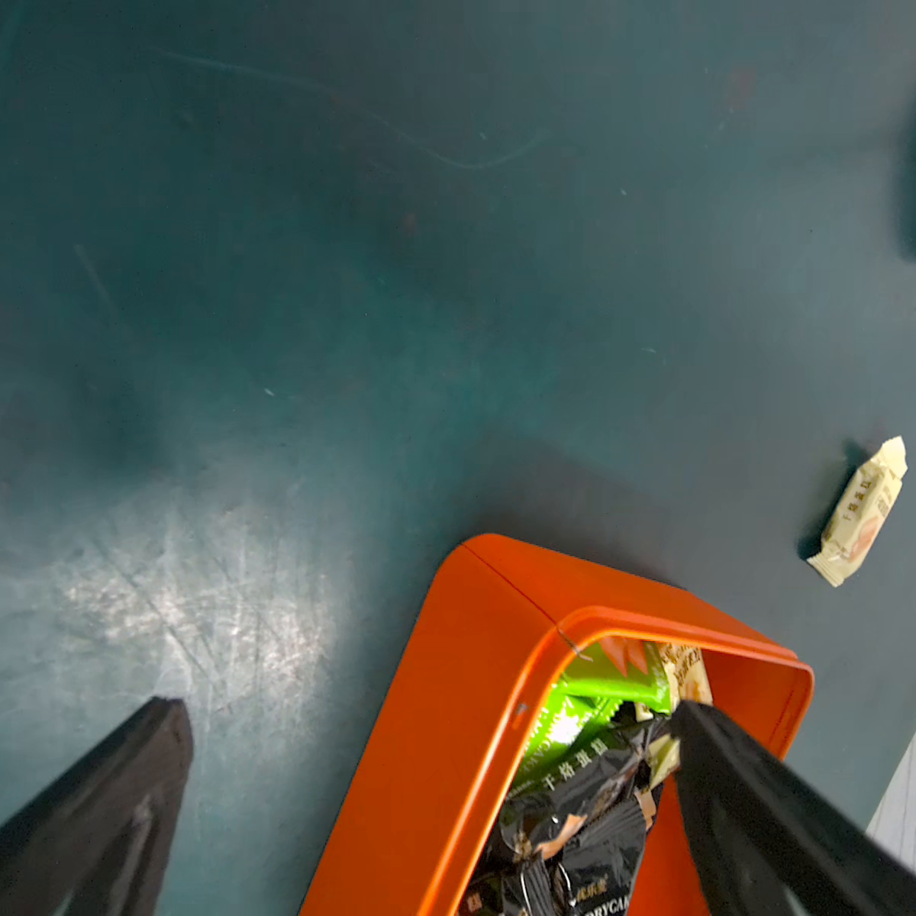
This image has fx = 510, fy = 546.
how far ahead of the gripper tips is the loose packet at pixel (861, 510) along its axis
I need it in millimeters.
I'd say 201 millimeters.
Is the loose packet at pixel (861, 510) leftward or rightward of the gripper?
Pretty sure it's right.
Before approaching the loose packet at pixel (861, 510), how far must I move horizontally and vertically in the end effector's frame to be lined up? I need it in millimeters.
Shift 264 millimeters to the right and 87 millimeters down.
